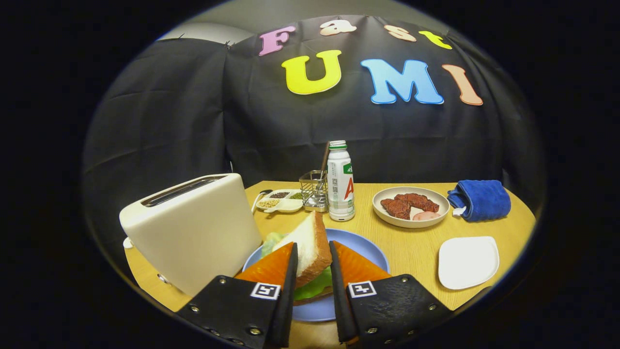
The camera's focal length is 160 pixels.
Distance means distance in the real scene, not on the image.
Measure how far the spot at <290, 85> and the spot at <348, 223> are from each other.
approx. 717 mm
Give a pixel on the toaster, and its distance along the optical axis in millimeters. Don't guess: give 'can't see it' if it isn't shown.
<193, 227>, 131 mm
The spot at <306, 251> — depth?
approx. 116 mm
